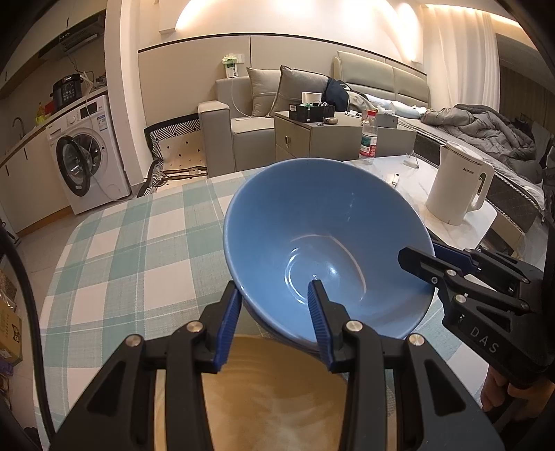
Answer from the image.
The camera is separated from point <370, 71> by 68 inches.
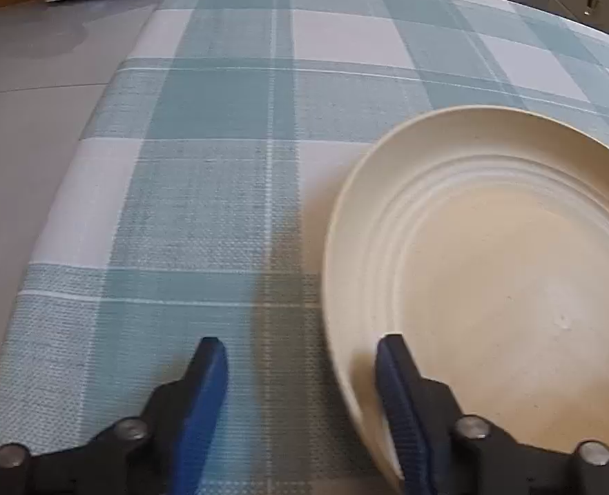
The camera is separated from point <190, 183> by 7 inches.
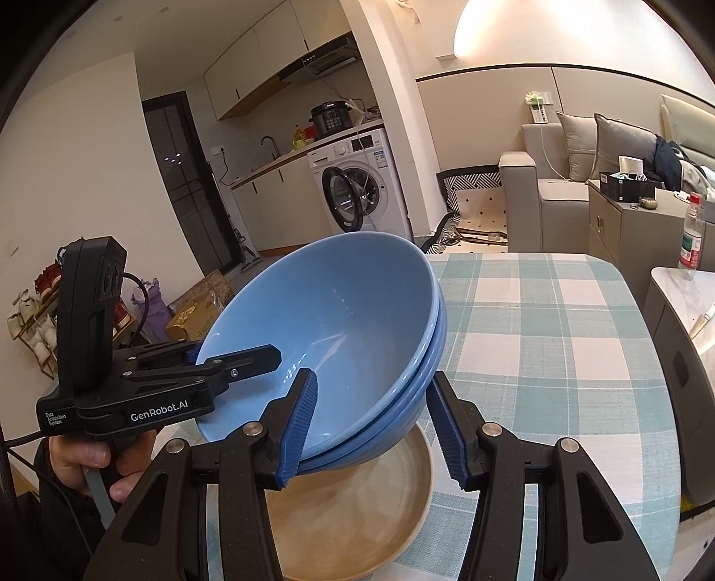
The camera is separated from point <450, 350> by 13 inches.
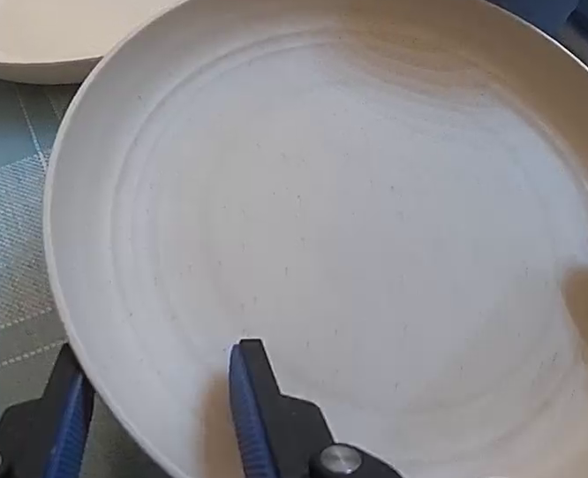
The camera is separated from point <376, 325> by 6 inches.
